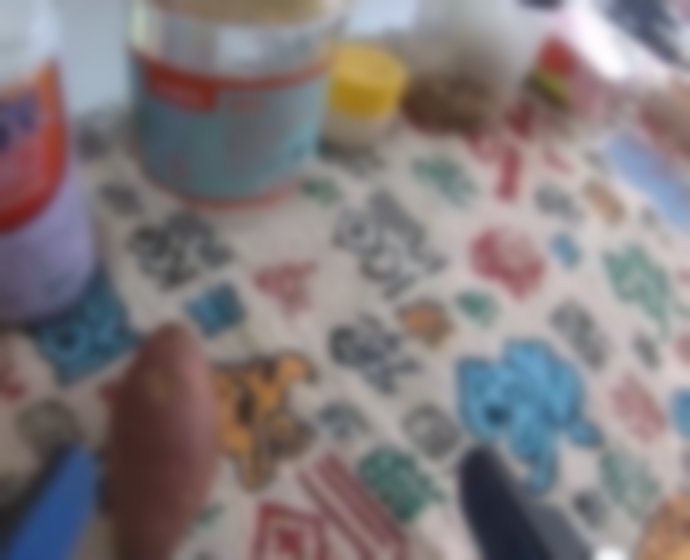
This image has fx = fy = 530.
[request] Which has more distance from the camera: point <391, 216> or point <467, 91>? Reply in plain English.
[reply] Point <467, 91>, by depth.
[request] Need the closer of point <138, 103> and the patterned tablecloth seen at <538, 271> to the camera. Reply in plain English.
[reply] Point <138, 103>, by the look of it.
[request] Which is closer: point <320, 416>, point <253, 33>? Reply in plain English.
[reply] Pretty sure it's point <253, 33>.
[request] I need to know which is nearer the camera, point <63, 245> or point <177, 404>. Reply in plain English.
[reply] The closer one is point <177, 404>.
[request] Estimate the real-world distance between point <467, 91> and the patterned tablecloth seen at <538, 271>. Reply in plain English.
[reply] Looks like 4.9 inches.
